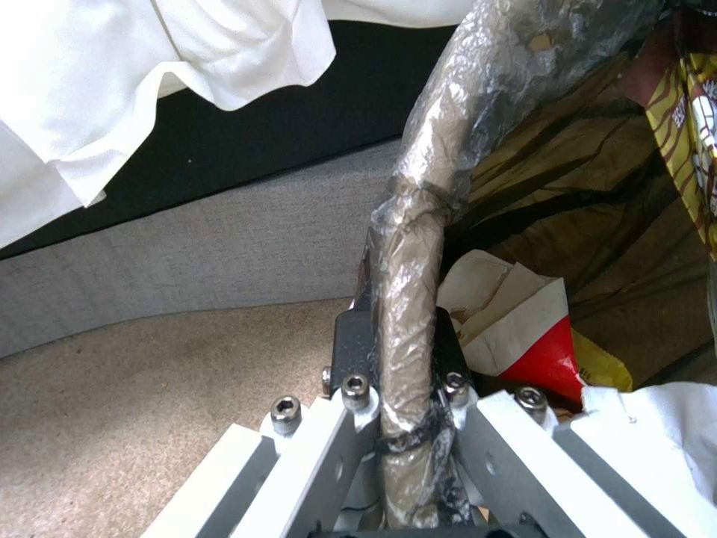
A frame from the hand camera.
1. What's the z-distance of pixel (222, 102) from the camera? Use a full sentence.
Pixel (222, 102) is at a depth of 0.340 m.
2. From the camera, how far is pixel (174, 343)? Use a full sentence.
The distance from the camera to pixel (174, 343) comes out to 0.551 m.
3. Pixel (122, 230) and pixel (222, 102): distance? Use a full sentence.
The estimated distance from pixel (222, 102) to pixel (122, 230) is 0.250 m.
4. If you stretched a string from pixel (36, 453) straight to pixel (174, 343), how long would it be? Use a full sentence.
distance from pixel (36, 453) to pixel (174, 343) is roughly 0.193 m
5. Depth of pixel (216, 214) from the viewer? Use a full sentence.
From the lens, pixel (216, 214) is about 0.476 m away.
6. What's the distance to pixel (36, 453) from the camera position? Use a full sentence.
From where the picture was taken, pixel (36, 453) is about 0.478 m away.
